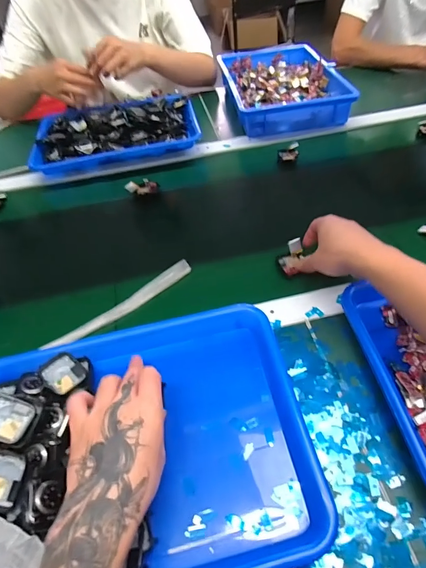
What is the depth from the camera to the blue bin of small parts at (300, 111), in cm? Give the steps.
Edge pixels: (233, 108), (357, 89)
Real span across the view: about 29.0 cm
Span in the image = sqrt((357 - 233)^2 + (108 - 89)^2) = 125 px
Focal length: about 350 px
Depth = focal length * real span / span in the image = 350 * 29.0 / 125 = 81.2 cm
